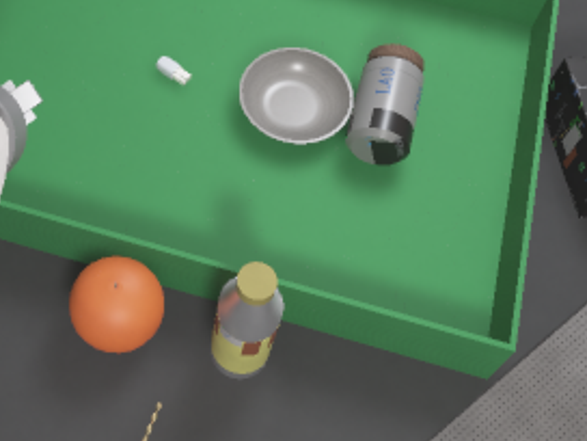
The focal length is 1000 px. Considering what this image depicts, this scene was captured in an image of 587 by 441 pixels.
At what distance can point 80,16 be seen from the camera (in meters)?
1.029

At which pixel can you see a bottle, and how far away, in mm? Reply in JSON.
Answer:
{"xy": [247, 321], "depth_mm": 777}

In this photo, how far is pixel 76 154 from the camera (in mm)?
957

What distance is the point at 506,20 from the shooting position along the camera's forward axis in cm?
109.6

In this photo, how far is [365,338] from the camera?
35.62 inches

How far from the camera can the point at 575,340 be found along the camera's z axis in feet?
5.906

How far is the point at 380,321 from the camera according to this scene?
2.835 feet

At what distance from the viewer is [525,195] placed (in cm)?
93.1
